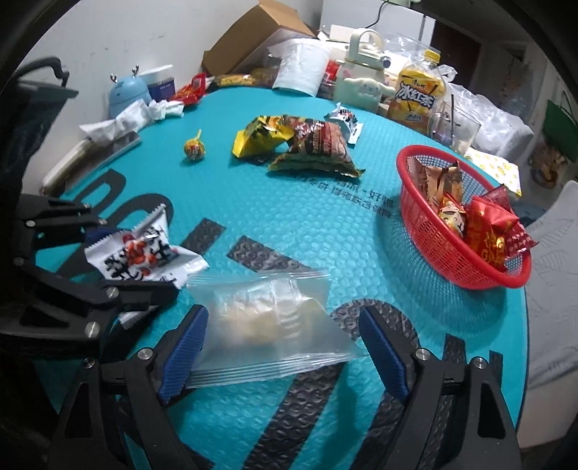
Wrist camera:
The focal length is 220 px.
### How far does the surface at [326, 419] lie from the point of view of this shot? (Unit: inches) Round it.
4

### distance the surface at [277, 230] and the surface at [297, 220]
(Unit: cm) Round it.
2

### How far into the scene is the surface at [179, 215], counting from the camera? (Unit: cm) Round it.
18

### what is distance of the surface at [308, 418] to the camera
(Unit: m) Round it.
0.10

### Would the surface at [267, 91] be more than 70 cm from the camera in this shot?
no

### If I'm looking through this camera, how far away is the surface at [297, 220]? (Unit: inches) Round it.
7

